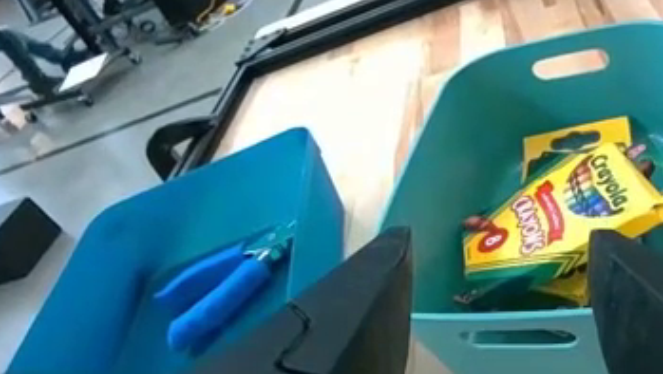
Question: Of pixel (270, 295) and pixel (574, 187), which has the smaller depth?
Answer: pixel (574, 187)

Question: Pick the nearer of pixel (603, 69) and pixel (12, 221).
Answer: pixel (603, 69)

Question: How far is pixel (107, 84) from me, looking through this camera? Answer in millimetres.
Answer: 3555

